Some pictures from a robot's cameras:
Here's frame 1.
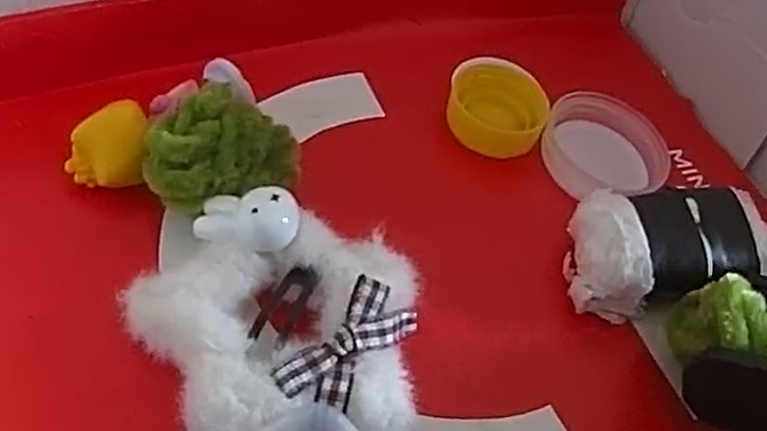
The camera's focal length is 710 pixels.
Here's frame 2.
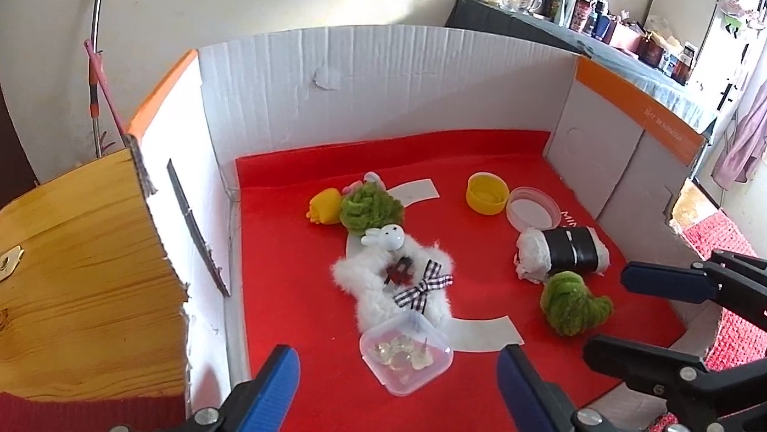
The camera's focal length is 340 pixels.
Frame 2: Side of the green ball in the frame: right.
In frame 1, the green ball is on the left.
